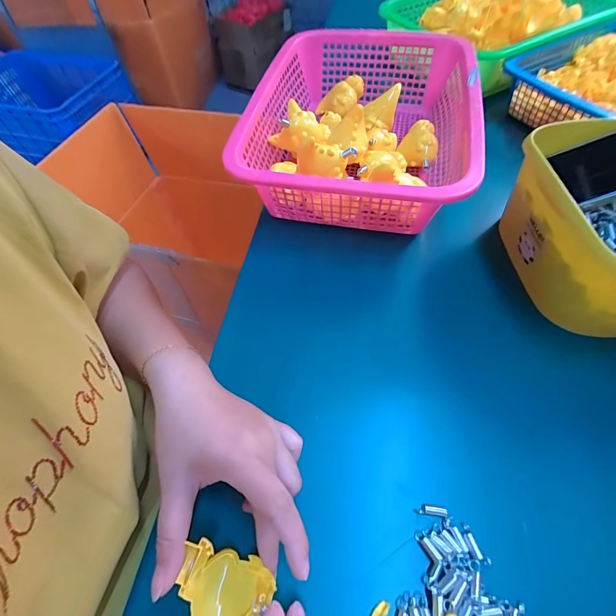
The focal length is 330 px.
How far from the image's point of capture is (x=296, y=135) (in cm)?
39.2

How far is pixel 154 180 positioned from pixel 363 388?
787 mm

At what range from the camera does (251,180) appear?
1.078ft

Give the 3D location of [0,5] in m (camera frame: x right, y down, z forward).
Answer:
(-1.270, -1.249, 1.351)

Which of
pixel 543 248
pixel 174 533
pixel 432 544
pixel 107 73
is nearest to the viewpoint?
pixel 174 533

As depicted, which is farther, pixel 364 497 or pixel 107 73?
pixel 107 73

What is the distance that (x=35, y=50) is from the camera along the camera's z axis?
4.653 feet

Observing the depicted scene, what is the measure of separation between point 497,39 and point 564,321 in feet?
1.578

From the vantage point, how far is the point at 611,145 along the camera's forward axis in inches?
12.92

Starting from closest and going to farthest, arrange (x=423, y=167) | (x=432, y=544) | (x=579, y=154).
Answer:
(x=432, y=544)
(x=579, y=154)
(x=423, y=167)

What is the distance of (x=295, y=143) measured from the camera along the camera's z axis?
408 millimetres

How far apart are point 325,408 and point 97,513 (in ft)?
1.056

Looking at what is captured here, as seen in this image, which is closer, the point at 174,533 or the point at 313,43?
the point at 174,533

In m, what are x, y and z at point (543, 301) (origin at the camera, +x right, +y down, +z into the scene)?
(0.232, -0.006, 0.324)

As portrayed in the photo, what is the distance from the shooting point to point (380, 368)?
0.463 metres

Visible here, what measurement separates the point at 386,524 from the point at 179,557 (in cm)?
29.2

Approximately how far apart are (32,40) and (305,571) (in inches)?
83.47

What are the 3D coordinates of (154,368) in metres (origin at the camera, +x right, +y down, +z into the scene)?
(-0.122, 0.048, 0.261)

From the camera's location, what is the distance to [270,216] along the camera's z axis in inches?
16.33

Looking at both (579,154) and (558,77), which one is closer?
(579,154)

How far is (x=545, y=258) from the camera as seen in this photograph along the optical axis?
0.302 m

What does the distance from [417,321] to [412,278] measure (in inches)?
2.38

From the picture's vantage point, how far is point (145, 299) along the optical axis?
345 millimetres
